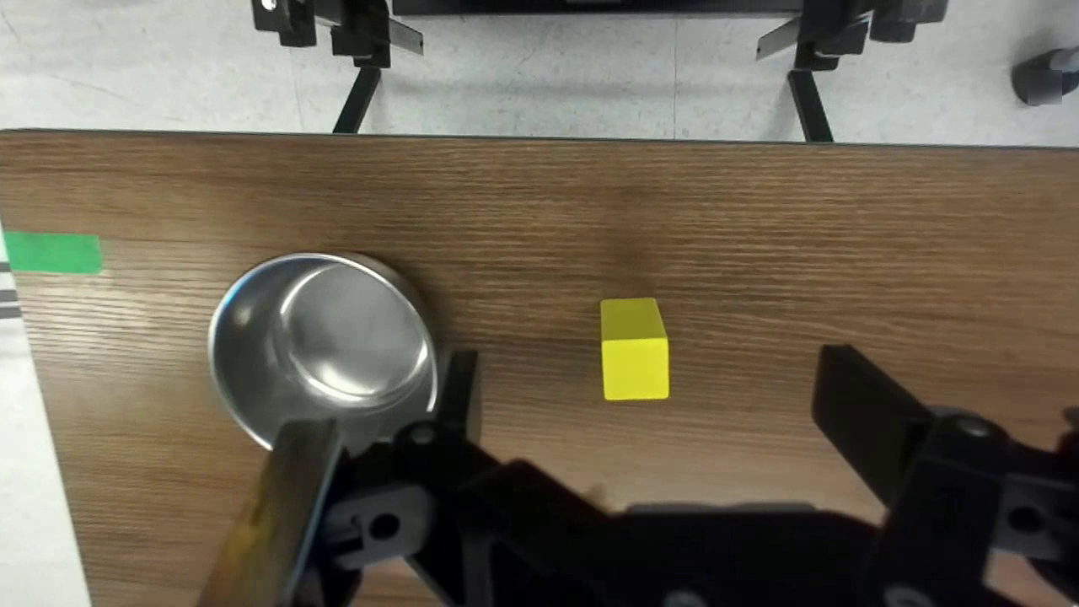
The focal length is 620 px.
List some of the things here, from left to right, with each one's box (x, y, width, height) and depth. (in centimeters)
green tape: [3, 232, 100, 42], 35.6 cm
silver metal pot: [208, 253, 232, 200], 35.5 cm
yellow block: [600, 298, 69, 102], 27.5 cm

